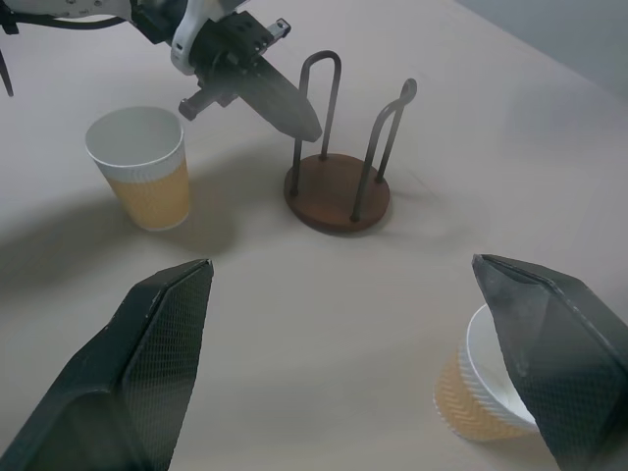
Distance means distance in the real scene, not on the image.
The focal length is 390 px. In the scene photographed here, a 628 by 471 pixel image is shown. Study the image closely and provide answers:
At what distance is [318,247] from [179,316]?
0.891 ft

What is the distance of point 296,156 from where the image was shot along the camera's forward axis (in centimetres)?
35.9

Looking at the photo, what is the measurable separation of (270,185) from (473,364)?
24.5 centimetres

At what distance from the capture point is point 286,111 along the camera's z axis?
29.8 centimetres

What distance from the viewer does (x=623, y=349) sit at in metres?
0.060

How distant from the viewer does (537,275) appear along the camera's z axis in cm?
7.7

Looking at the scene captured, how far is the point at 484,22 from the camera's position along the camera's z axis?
27.63 inches

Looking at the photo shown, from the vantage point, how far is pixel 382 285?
0.331 m

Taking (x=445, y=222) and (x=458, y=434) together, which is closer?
(x=458, y=434)

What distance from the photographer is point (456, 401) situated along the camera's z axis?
0.814 ft

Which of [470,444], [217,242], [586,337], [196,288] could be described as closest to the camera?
[586,337]

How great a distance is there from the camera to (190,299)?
0.085m

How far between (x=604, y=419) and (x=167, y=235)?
0.328 metres

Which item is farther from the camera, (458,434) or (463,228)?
(463,228)

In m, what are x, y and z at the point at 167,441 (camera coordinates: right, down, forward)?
(-0.026, 0.038, 0.070)

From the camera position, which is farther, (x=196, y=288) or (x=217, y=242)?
(x=217, y=242)

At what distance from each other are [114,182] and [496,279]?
0.932ft

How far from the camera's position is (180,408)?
0.076 m

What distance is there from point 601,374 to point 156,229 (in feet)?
1.096

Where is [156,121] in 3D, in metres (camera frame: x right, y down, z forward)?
(-0.122, -0.092, 0.309)

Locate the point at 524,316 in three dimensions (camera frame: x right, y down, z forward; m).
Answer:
(0.044, 0.017, 0.079)

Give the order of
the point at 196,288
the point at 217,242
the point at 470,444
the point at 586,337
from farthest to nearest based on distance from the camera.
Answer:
the point at 217,242
the point at 470,444
the point at 196,288
the point at 586,337

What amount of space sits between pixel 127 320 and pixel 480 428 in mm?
249
